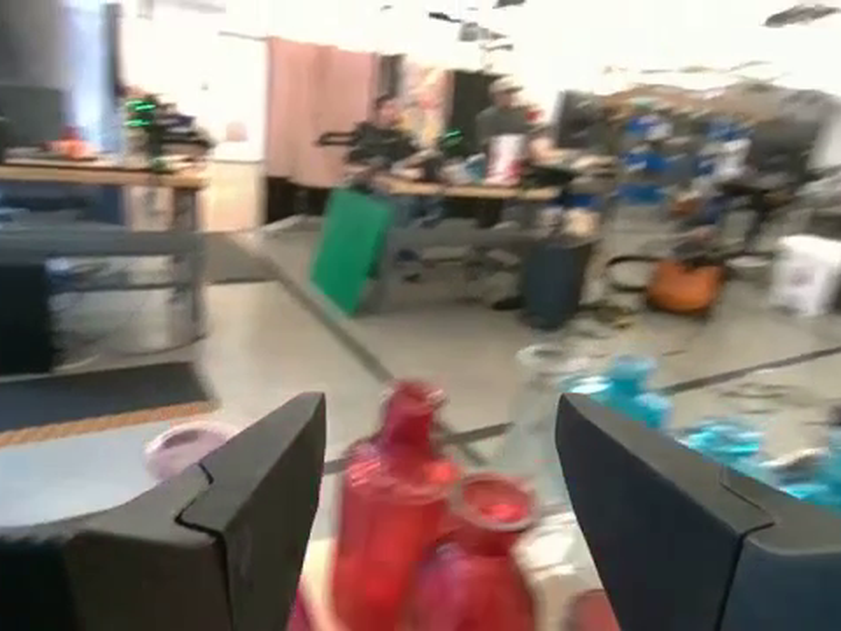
Measured against the claw, the red vase at <473, 589> lies right.
Relative to where the gripper currently aims, the pink vase at <190, 440> lies 9 centimetres to the left and 7 centimetres down.
The approach-axis offset between the TCP and the red vase at <473, 589> is 7 centimetres.
Aligning the fingers with the red vase at <473, 589>, as seen in the wrist camera, takes a vertical move of 12 centimetres down.
